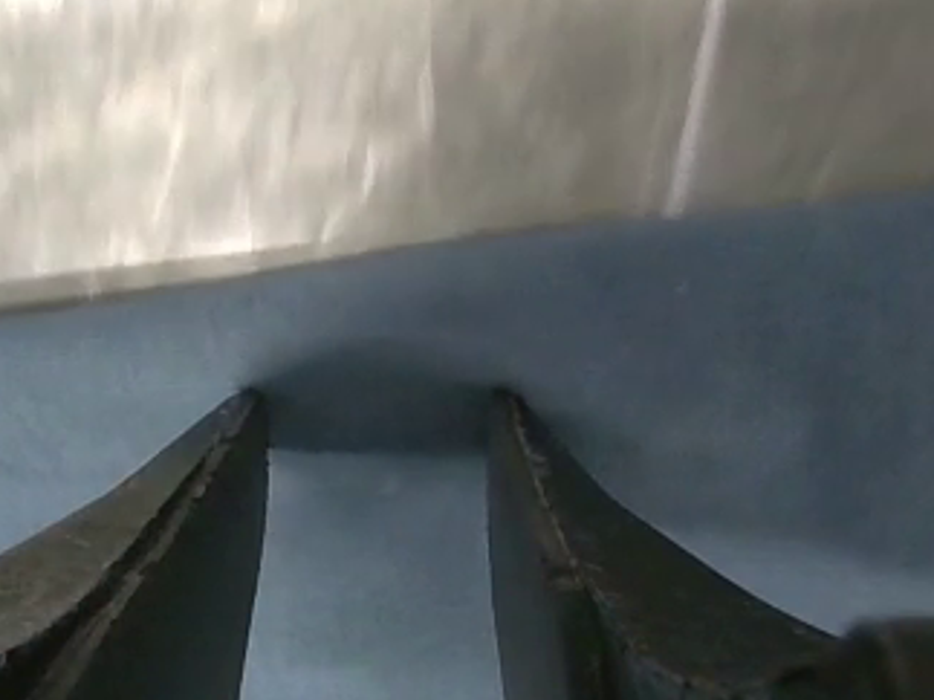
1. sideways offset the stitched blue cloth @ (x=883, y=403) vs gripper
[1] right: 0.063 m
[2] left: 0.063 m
1
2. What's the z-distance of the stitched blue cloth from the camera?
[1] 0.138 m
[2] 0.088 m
1
